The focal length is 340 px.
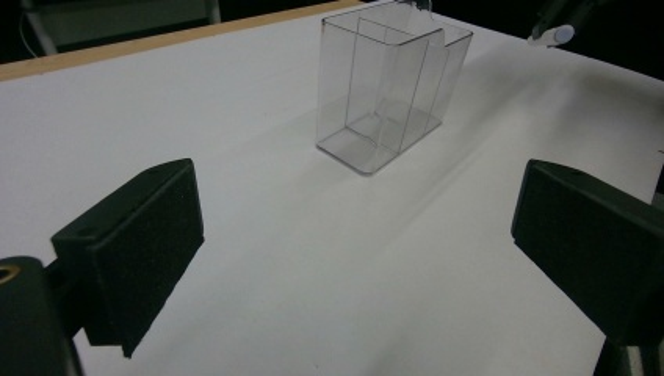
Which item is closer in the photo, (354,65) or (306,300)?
(306,300)

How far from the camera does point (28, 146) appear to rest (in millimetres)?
271

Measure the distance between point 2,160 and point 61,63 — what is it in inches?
8.88

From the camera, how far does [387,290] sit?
19.7 centimetres

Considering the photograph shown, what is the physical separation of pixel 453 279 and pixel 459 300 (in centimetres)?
1.4

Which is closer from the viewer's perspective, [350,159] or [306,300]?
[306,300]

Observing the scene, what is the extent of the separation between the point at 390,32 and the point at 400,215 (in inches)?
6.13

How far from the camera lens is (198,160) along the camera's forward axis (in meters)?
0.273

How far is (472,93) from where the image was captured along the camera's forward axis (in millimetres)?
400

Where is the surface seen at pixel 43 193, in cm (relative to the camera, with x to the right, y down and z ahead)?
(-20.1, 0.4, 23.4)

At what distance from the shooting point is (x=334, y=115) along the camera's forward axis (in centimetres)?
26.0

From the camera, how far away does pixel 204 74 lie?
0.386 m

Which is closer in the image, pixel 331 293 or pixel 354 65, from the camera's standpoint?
pixel 331 293

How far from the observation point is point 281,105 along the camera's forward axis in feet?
1.139

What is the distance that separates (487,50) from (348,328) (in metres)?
0.496

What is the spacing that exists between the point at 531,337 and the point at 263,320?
143mm

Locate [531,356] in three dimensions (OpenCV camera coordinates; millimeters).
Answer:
(103, 87, 173)

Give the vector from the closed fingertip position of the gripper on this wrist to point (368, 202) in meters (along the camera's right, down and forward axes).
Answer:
(0.017, 0.009, 0.138)

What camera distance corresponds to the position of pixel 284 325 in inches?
6.96

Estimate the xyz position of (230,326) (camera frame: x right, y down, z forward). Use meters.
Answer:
(-0.052, 0.071, 0.174)

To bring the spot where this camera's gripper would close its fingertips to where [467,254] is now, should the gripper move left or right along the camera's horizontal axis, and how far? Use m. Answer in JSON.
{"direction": "right", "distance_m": 0.078}

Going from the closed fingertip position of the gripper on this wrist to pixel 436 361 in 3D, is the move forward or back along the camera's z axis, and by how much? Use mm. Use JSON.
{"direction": "forward", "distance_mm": 57}

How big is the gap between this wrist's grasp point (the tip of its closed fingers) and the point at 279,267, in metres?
0.110

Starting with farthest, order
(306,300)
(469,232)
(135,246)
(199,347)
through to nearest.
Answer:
(469,232), (306,300), (199,347), (135,246)

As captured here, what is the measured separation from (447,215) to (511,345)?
0.307 ft

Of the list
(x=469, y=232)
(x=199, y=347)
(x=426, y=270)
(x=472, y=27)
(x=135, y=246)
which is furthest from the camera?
(x=472, y=27)

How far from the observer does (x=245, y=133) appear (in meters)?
0.305
